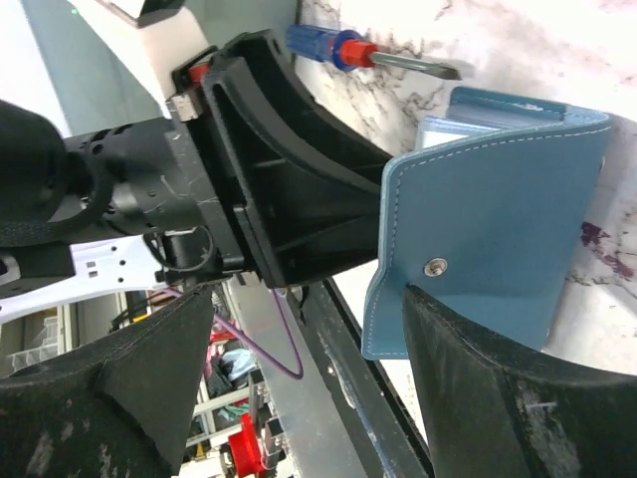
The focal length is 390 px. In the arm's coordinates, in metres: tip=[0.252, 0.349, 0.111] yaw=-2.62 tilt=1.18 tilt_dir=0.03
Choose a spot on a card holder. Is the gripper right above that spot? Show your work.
Card holder: pixel (490, 201)
Where the gripper would land: (495, 244)
Error right in the picture ~ 0.031 m
Error up in the picture ~ 0.036 m
Picture right, in the arm's axes = (cos(yaw), sin(yaw)) = (cos(-2.62), sin(-2.62)) = (-0.867, -0.498)
Picture up, in the arm's axes = (-sin(yaw), cos(yaw)) = (0.498, -0.867)
Move = error right * picture right + error up * picture up = 0.031 * (-0.867, -0.498) + 0.036 * (0.498, -0.867) = (-0.009, -0.047) m
Target = tip + move = (0.252, 0.349) + (-0.009, -0.047) = (0.243, 0.302) m
Distance to move = sqrt((-0.009)**2 + (-0.047)**2) = 0.048 m
Lined up (within 0.02 m)? 0.048 >= 0.02, so no
